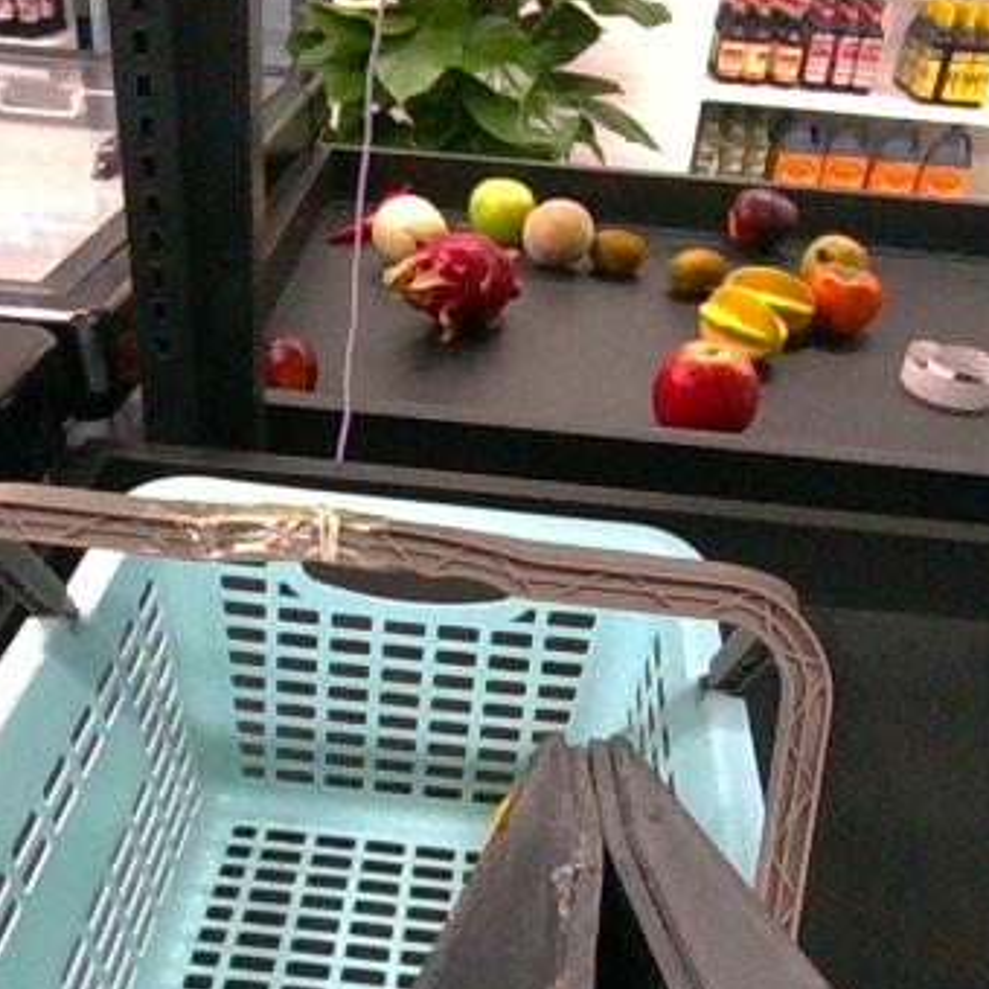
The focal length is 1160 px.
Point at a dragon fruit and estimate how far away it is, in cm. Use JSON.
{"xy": [458, 277], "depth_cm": 119.0}
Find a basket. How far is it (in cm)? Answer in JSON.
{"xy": [175, 879], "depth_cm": 60.4}
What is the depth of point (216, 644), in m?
0.62
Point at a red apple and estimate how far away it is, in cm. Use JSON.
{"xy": [705, 391], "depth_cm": 105.0}
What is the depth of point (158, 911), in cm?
58.1
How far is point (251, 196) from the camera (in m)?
0.80
